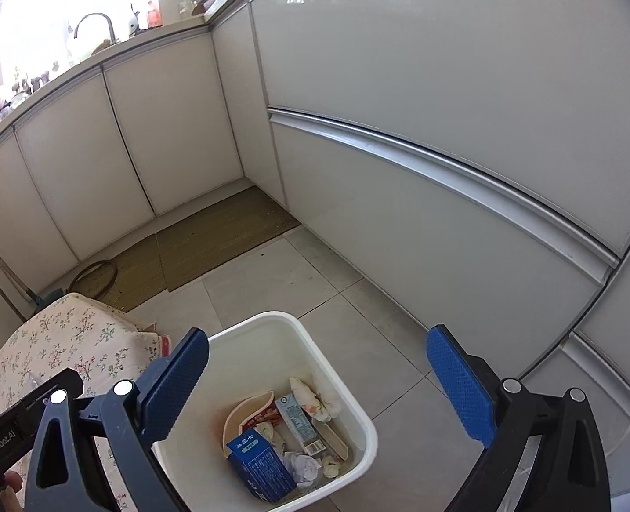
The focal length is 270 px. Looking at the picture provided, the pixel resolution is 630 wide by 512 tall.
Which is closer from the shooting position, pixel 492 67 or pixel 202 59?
pixel 492 67

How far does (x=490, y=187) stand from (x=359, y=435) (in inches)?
11.92

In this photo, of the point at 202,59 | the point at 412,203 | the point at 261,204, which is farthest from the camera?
the point at 261,204

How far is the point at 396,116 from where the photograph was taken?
0.30 meters

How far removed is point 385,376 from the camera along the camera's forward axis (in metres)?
0.50

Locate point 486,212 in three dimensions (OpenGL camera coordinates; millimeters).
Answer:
(193, 50, -259)

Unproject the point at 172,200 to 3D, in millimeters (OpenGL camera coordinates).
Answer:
(-562, 217, -946)

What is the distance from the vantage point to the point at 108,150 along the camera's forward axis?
68.6 cm

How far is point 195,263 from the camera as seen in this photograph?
0.83 meters

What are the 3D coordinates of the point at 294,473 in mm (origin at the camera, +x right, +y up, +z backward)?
(-35, -355, -335)

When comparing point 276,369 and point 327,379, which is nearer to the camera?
point 327,379

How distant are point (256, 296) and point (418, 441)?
0.52m

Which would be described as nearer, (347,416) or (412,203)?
(347,416)

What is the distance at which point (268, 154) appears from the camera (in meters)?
0.74

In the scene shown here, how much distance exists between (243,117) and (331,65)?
513 millimetres

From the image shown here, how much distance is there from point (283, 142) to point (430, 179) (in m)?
0.43

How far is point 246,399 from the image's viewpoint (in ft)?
1.33

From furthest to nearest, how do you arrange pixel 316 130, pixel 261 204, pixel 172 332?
pixel 261 204 > pixel 172 332 > pixel 316 130

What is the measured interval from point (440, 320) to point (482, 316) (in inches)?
3.94

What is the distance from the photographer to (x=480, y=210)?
0.27 metres

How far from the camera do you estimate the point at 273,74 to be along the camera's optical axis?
1.631 feet

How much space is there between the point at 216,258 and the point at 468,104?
797 mm

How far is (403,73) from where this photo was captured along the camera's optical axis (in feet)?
0.85
